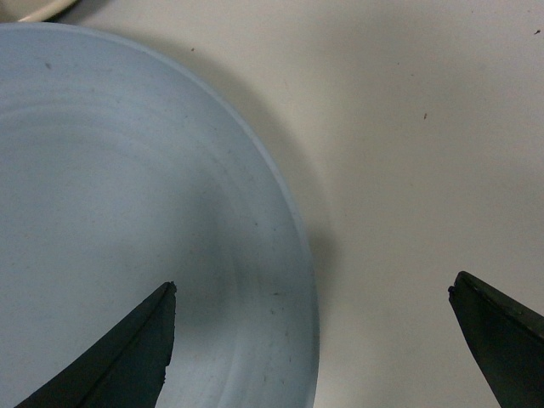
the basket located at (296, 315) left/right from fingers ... Basket not found.
